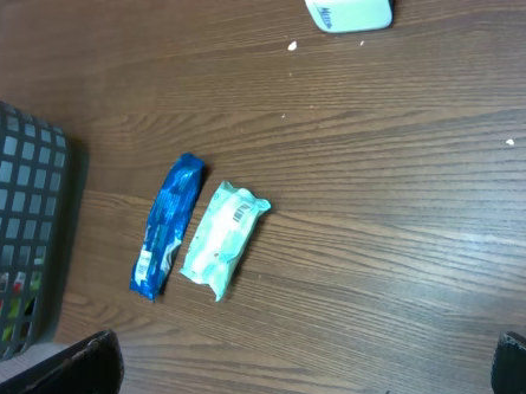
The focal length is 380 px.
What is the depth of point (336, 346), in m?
0.40
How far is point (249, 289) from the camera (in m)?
0.45
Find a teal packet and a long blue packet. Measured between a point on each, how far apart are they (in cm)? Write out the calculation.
Teal packet: pixel (235, 208), depth ≈ 43.9 cm
Long blue packet: pixel (175, 199), depth ≈ 48.5 cm
Difference in the image plane ≈ 8.6 cm
Depth difference = 48.5 - 43.9 = 4.6 cm
Distance = sqrt(difference in the image plane^2 + depth difference^2) = sqrt(8.6^2 + 4.6^2) = 9.8 cm
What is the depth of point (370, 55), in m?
0.43
